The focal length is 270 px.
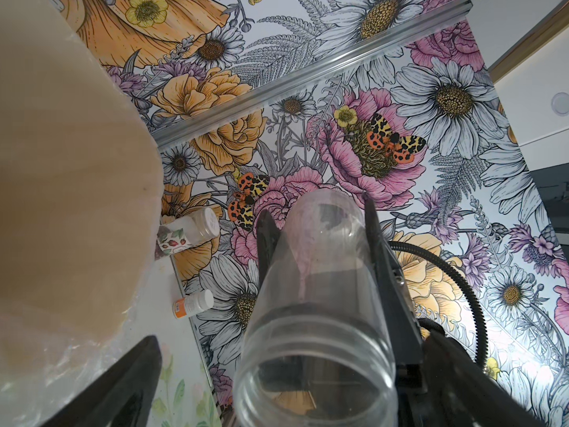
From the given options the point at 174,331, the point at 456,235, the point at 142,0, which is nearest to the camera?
the point at 142,0

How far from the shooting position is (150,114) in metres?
0.68

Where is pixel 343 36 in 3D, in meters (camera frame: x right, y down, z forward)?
(0.151, -0.421, 0.653)

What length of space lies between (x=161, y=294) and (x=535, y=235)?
92.9 centimetres

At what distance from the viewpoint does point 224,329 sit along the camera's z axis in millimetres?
771

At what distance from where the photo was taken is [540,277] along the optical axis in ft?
2.16

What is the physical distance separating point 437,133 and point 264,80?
0.49 meters

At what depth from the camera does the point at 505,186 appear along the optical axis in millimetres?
670

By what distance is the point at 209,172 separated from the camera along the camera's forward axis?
782 millimetres

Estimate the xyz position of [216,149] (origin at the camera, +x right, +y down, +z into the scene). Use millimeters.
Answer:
(-197, -178, 781)

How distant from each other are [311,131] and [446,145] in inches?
14.36

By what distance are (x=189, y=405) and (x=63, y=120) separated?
22.82 inches

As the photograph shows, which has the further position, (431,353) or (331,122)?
(331,122)

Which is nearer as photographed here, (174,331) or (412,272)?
(174,331)

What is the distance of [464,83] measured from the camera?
68.4 centimetres

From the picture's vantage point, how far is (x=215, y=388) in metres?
0.77

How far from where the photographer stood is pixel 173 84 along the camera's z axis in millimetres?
603

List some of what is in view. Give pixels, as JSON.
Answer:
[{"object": "slim jar", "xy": [313, 300]}]
